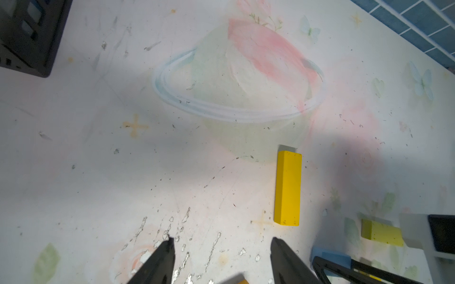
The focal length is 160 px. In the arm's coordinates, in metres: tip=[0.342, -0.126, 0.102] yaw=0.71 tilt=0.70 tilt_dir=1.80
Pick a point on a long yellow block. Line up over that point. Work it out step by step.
Long yellow block: pixel (288, 188)
Going straight down, the gripper lands at: (193, 209)
Error right in the image: about 0.119 m
Error up in the image: about 0.019 m
Image right, in the arm's axes = (cos(yaw), sin(yaw)) = (cos(0.71), sin(0.71)) = (0.758, 0.652)
Image up, in the arm's axes = (-sin(yaw), cos(yaw)) = (-0.652, 0.758)
Move = error right * image right + error up * image up = 0.119 * (0.758, 0.652) + 0.019 * (-0.652, 0.758) = (0.078, 0.092) m
New position = tip + move = (0.342, -0.126) + (0.078, 0.092) = (0.420, -0.034) m
Length of the move = sqrt(0.078^2 + 0.092^2) = 0.121 m
Already lined up (within 0.02 m)? 0.121 >= 0.02, so no
